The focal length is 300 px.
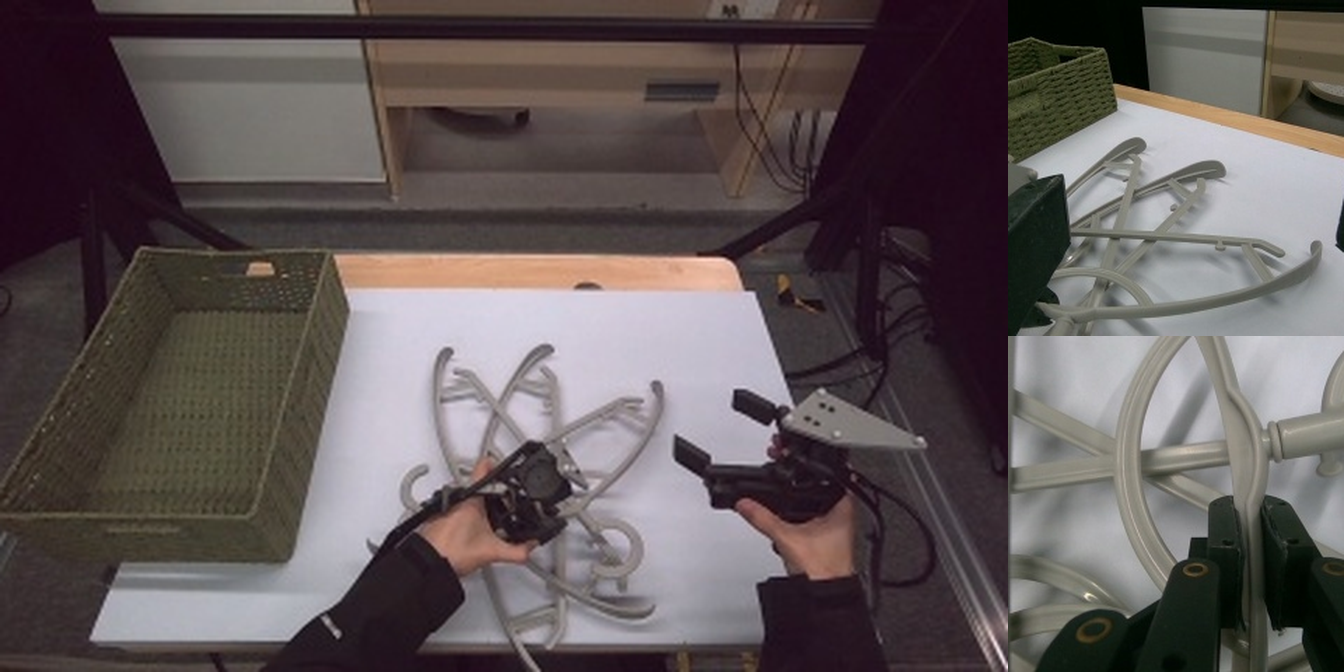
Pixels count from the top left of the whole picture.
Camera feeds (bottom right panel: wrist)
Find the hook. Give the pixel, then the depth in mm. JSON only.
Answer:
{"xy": [1309, 431], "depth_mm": 77}

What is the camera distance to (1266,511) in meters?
0.088

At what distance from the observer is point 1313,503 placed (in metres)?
0.131

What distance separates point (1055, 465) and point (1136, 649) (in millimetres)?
89

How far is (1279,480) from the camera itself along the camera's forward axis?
0.442 ft

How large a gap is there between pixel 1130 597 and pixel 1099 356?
119 millimetres

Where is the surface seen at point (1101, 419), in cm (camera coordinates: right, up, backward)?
(-3.5, 4.1, -15.2)

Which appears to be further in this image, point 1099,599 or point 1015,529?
point 1015,529

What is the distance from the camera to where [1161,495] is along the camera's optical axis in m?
0.142

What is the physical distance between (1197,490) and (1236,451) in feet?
0.116

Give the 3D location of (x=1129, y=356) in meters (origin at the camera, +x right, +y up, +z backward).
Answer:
(-0.023, 0.074, -0.156)

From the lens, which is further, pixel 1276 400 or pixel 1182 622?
pixel 1276 400

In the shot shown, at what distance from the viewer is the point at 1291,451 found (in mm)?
80

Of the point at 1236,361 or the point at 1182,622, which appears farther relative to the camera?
the point at 1236,361

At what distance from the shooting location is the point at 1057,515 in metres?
0.147

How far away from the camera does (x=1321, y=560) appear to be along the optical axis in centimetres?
7.0

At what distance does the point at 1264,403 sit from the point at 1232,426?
62 mm

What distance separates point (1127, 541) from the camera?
0.460 ft
